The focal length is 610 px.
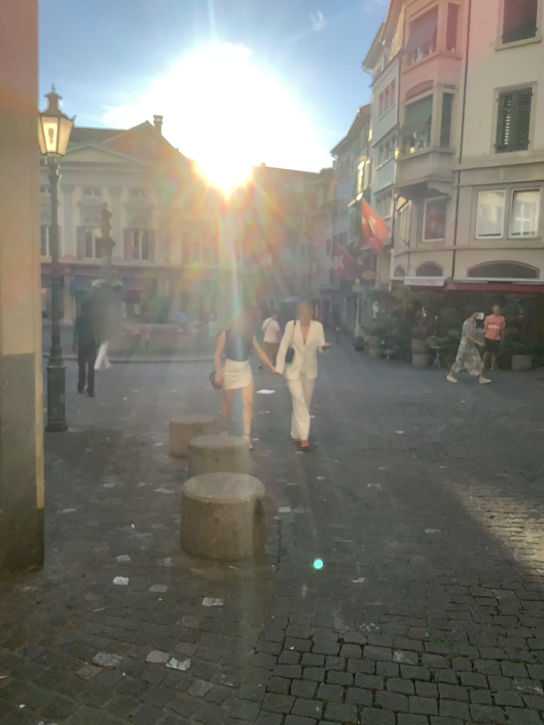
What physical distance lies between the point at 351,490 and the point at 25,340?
114 inches

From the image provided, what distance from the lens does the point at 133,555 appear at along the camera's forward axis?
10.9 feet

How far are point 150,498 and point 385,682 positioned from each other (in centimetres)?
246

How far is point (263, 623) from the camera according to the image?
8.87 ft

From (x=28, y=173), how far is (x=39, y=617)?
202 centimetres

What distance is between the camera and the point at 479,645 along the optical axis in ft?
8.41

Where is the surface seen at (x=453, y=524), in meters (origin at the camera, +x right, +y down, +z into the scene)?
(1.22, 1.13, 4.07)

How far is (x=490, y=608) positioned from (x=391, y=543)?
2.88 ft

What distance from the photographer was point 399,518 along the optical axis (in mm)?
4176

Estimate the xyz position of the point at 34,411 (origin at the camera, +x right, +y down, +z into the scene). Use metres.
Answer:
(-1.16, 0.28, 2.98)

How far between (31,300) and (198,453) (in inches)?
87.5

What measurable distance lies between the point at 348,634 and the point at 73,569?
1427mm

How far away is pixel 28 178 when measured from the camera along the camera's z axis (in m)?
2.89

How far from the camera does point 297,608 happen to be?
9.36ft

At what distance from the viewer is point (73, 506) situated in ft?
13.4

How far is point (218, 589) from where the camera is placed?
300 centimetres

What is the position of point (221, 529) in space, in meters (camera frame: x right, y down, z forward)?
(-0.28, 0.97, 3.38)

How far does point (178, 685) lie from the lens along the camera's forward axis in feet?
7.24
